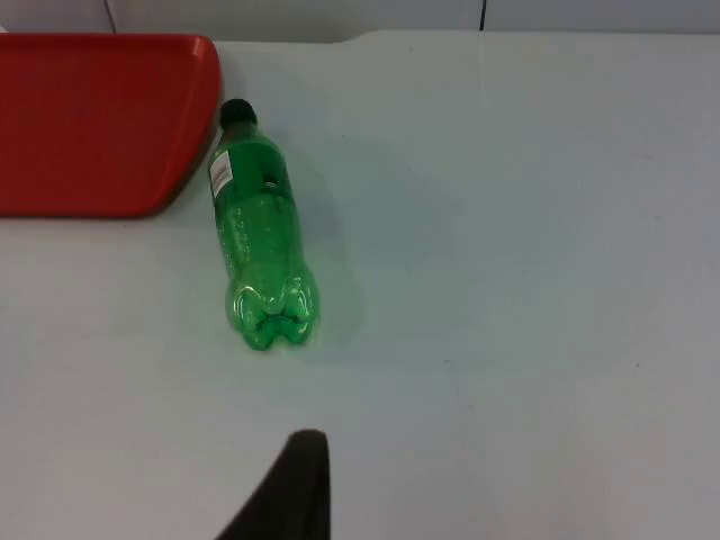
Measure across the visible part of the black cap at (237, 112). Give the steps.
True size ≈ 2.7 cm
Opposite edges: (221, 115), (253, 110)
Size in pixels = √((253 - 221)² + (115 - 110)²) = 32 px
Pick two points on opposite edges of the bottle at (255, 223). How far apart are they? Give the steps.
True size ≈ 5.9 cm
Opposite edges: (217, 228), (297, 218)
Size in pixels = √((297 - 217)² + (228 - 218)²) = 81 px
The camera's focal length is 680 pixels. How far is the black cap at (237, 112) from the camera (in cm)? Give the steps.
Depth = focal length · true size / size in pixels = 680 · 2.7 / 32 = 57.4 cm
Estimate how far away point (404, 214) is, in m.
0.56
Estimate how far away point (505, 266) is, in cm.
52.3
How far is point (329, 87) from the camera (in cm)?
67.3
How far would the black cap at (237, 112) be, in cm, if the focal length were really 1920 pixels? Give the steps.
Depth = focal length · true size / size in pixels = 1920 · 2.7 / 32 = 162.0 cm
